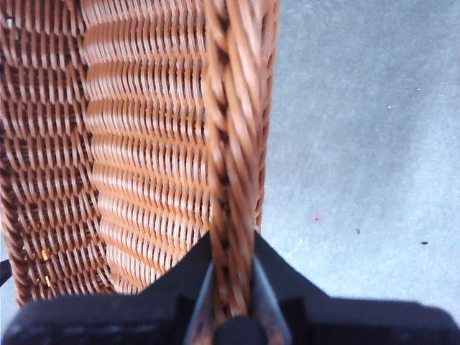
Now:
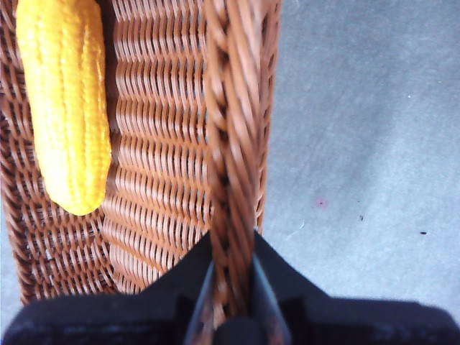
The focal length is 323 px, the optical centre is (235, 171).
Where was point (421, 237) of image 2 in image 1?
[423, 247]
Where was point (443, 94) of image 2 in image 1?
[424, 101]
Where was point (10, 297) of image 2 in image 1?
hidden
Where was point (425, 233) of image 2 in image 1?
[427, 243]
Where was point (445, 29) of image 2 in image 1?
[418, 38]
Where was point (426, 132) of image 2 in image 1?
[412, 140]
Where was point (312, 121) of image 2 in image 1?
[298, 141]
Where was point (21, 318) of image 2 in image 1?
on the gripper
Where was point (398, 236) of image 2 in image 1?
[398, 247]
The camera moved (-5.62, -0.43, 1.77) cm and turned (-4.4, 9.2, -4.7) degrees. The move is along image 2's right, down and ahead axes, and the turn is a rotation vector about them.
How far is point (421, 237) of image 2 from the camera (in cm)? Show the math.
In image 1: (423, 247)
Lens distortion: small
Corrected for the turn = (423, 247) rotated by (4.4, -9.2, 4.7) degrees = (352, 228)
Disparity in x = 352 − 421 = -69 px
Pixels from centre = 352 − 235 = 117 px
Depth = (focal length × move right − pixels from centre × move ahead) / disparity = (323 × (-5.62) − 117 × 1.77) / (-69) = (-1815.26 − 207.09) / (-69) = -2022.35 / (-69) = 29.3 cm
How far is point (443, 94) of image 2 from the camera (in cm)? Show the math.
In image 1: (424, 101)
Lens distortion: small
Corrected for the turn = (424, 101) rotated by (4.4, -9.2, 4.7) degrees = (368, 94)
Disparity in x = 368 − 443 = -75 px
Pixels from centre = 368 − 235 = 133 px
Depth = (focal length × move right − pixels from centre × move ahead) / disparity = (323 × (-5.62) − 133 × 1.77) / (-75) = (-1815.26 − 235.41) / (-75) = -2050.67 / (-75) = 27.3 cm
